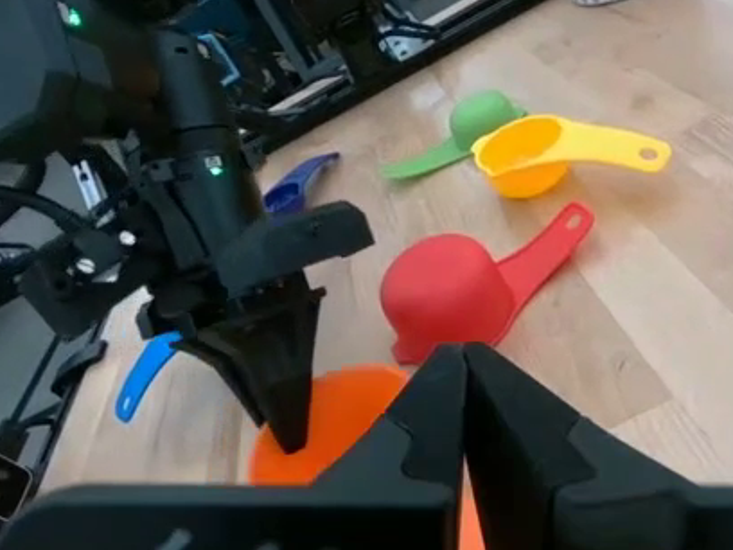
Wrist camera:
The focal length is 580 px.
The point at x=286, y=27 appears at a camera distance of 269.0cm.
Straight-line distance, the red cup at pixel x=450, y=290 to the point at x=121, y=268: 16.0cm.
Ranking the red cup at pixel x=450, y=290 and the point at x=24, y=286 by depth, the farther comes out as the red cup at pixel x=450, y=290.
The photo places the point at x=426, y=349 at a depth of 32.6cm.
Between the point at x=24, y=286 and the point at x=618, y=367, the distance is 26.0cm.
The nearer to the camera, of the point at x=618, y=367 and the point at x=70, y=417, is the point at x=618, y=367.
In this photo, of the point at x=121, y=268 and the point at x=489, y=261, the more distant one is the point at x=489, y=261.
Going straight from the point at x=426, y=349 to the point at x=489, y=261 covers 6.1cm.
